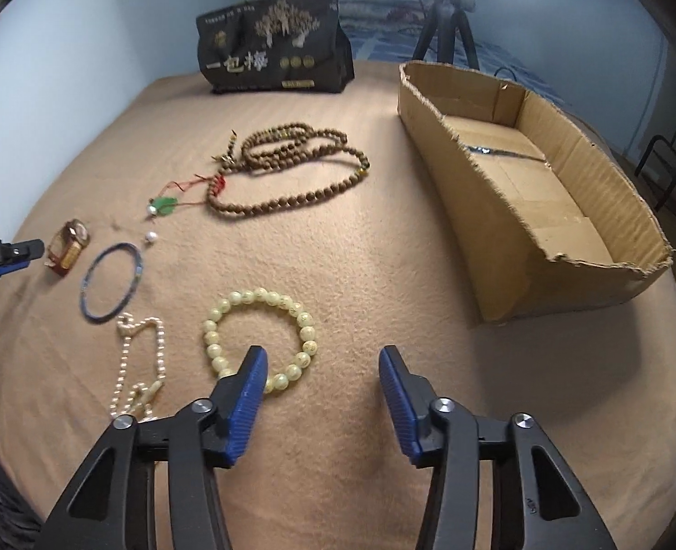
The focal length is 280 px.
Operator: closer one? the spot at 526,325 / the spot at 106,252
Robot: That would be the spot at 526,325.
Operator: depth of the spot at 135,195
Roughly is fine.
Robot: Somewhere near 22cm.
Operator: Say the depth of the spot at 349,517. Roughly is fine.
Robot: Depth: 9cm.
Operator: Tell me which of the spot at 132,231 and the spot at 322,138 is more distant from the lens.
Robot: It's the spot at 322,138.
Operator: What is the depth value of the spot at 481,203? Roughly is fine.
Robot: 12cm, roughly.
